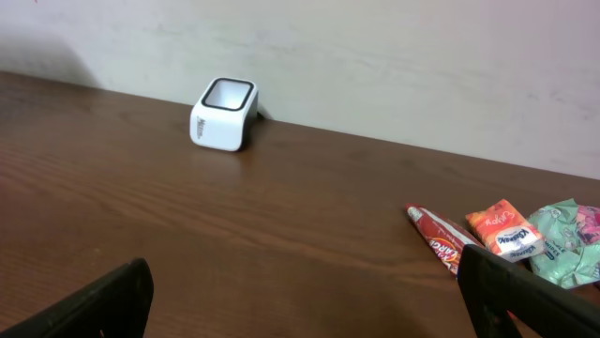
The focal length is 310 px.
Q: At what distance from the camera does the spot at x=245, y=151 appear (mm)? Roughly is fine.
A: 506 mm
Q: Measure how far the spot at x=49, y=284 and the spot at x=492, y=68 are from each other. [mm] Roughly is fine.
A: 655 mm
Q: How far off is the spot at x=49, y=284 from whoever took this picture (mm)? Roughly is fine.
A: 264 mm
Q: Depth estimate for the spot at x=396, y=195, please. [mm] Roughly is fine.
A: 444 mm
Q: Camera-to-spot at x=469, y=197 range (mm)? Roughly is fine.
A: 461 mm
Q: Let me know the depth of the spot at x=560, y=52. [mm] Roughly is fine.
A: 478 mm
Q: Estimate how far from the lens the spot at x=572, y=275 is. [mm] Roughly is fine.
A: 298 mm
